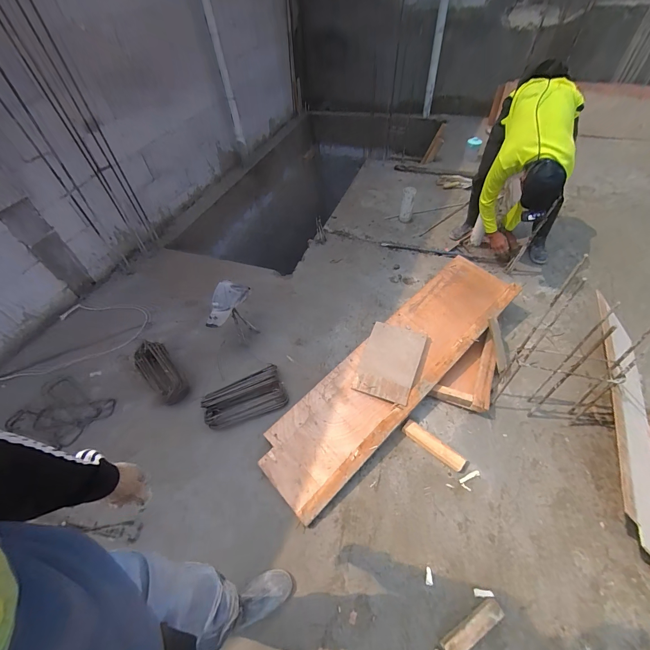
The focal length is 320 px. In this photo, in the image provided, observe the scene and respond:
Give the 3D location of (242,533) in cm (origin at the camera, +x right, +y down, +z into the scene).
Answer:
(-31.5, 79.9, 121.7)

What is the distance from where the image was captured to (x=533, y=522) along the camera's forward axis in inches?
47.64

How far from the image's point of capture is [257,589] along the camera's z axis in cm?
106.6

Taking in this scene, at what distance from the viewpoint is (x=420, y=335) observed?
1.653m

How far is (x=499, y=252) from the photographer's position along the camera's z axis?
224.9 centimetres

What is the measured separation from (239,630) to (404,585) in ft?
1.839

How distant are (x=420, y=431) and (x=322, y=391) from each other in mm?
486

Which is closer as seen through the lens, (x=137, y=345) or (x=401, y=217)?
(x=137, y=345)

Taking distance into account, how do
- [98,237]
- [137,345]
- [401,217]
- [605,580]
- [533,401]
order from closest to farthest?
[605,580], [533,401], [137,345], [98,237], [401,217]

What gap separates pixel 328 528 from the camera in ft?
4.008

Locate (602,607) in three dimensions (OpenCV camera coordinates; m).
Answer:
(0.910, 0.925, 1.040)

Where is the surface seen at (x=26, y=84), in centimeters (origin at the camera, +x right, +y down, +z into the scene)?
(-143.5, -115.8, 152.5)

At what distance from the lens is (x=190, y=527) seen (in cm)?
121.1

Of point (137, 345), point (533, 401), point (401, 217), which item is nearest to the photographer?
point (533, 401)

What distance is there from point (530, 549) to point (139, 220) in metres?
2.975

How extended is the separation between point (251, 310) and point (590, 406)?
1838mm

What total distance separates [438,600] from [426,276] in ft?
5.675

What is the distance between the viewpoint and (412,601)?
107.2cm

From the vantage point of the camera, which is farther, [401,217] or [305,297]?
[401,217]

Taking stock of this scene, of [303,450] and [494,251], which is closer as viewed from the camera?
[303,450]

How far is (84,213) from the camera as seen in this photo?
81.48 inches

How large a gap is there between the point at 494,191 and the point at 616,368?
1.217 meters

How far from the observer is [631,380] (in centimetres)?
155.6
